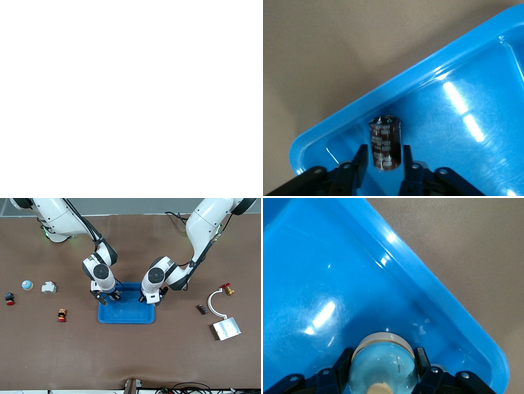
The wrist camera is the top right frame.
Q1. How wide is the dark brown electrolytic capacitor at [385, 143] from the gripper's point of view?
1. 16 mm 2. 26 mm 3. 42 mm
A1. 2

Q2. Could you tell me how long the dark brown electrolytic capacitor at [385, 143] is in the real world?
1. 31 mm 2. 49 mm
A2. 2

